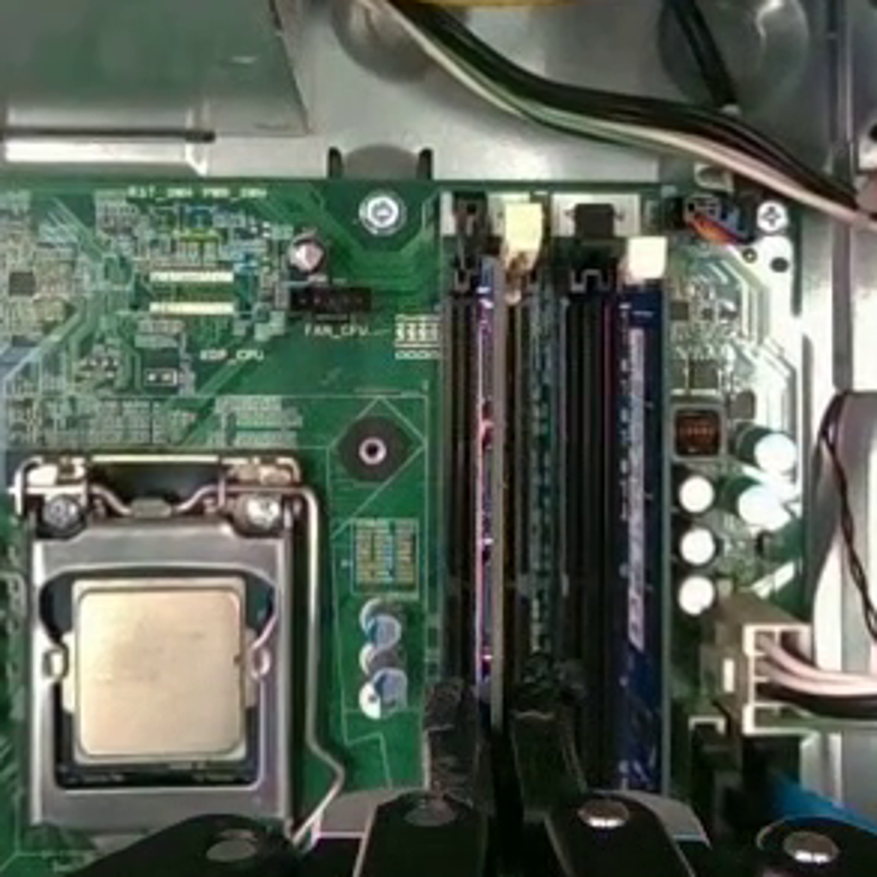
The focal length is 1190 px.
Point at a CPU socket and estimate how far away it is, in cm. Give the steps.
Pixel: (163, 558)
Opposite edges: (31, 645), (288, 645)
Size in the image = 288 - 31 = 257 px
True size: about 4.5 cm
Depth = focal length * true size / size in the image = 1190 * 4.5 / 257 = 20.8 cm
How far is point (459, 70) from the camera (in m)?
0.213
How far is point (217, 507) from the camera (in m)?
0.213
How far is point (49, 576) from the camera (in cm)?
20.8
